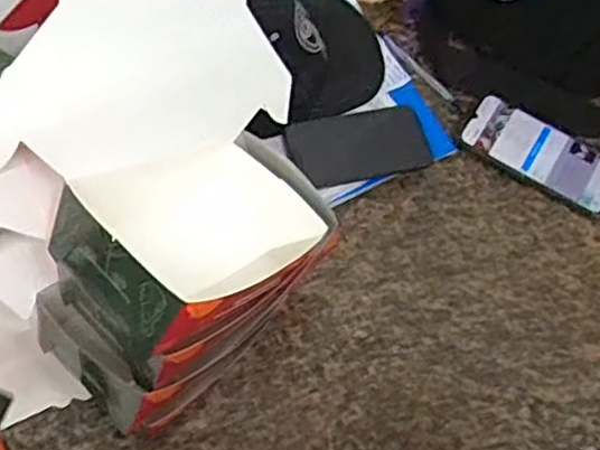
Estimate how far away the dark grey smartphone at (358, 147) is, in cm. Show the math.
Edge pixels: (289, 159), (425, 134)
Actual size across the line of sight ≈ 14.2 cm
Apparent size = √((425 − 289)² + (159 − 134)²) = 138 px
Focal length ≈ 720 px
Depth = focal length × actual size / apparent size = 720 × 14.2 / 138 = 74.1 cm
